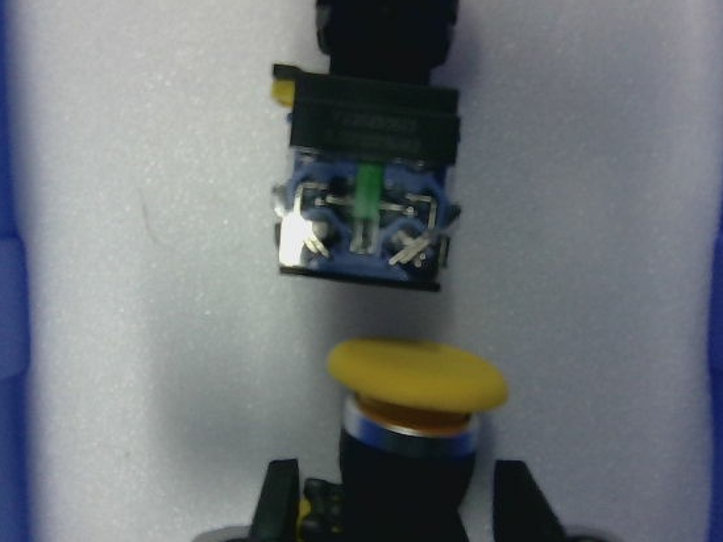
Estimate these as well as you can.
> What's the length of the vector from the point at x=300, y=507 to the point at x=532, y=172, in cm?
I'd say 9.7 cm.
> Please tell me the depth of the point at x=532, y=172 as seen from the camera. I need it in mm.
It's about 153 mm away.
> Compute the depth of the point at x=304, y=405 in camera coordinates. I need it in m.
Close to 0.158 m.
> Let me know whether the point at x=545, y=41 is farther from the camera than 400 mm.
No.
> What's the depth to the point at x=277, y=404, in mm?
Depth: 158 mm.
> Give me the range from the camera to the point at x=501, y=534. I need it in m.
About 0.144 m.
